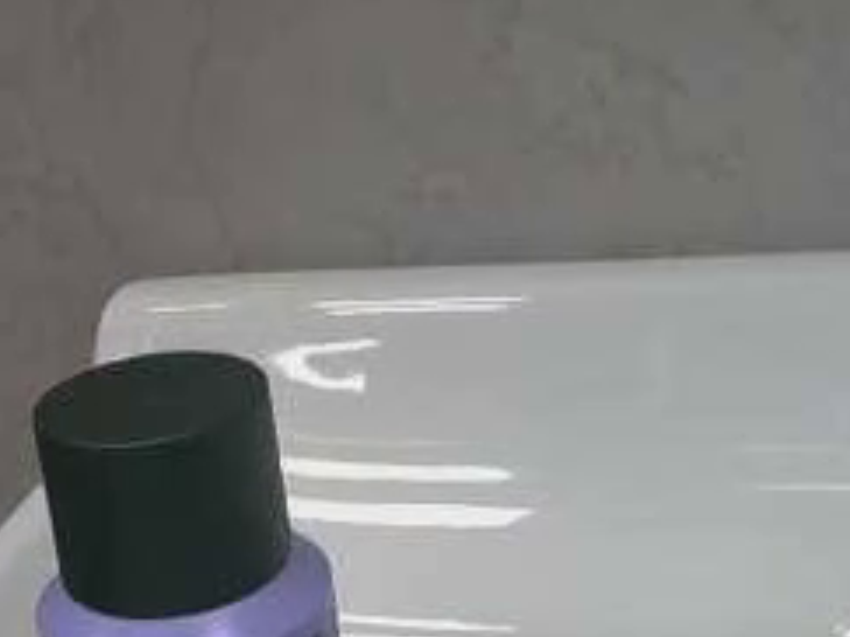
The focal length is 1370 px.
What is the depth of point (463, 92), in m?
0.355
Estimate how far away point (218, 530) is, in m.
0.175
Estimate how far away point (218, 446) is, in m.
0.173
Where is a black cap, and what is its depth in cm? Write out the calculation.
Position in the image: (159, 449)
Edge pixels: (50, 504), (278, 466)
Apparent size = sqrt((278 - 50)**2 + (504 - 466)**2) = 231 px
Actual size ~ 3.0 cm
Depth = focal length * actual size / apparent size = 1370 * 3.0 / 231 = 17.8 cm
